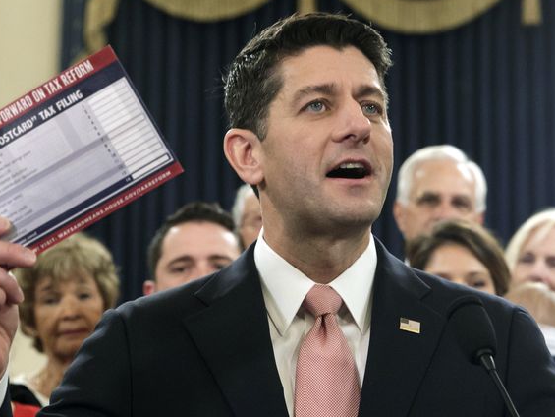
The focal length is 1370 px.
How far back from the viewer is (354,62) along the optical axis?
2.00 m

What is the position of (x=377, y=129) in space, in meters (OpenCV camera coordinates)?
(0.14, -0.11, 1.97)

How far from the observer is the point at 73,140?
1750mm

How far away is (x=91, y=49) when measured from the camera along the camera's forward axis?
25.8 ft

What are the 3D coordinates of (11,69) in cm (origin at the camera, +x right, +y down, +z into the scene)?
(-146, -76, 775)

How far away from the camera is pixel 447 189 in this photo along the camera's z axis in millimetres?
4283

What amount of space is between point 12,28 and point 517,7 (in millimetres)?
2870

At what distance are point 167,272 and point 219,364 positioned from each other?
1.91 metres

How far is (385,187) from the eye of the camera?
1983mm

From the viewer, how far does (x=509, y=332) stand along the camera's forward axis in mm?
1821

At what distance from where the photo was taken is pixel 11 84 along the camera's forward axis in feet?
25.4

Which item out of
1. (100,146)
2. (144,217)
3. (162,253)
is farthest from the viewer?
(144,217)

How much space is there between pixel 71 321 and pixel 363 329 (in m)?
1.79

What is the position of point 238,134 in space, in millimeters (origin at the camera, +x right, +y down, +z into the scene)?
(-58, -110, 2064)

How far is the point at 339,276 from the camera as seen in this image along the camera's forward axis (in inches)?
75.4

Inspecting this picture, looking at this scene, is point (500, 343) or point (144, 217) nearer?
point (500, 343)

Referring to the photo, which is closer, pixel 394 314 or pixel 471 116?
pixel 394 314

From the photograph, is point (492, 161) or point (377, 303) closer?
point (377, 303)

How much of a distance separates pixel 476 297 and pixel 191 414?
1.34 ft

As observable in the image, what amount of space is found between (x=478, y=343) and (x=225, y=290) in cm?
41

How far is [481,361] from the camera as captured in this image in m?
1.59

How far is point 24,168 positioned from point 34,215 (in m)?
0.06

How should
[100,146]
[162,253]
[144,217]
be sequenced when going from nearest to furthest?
1. [100,146]
2. [162,253]
3. [144,217]
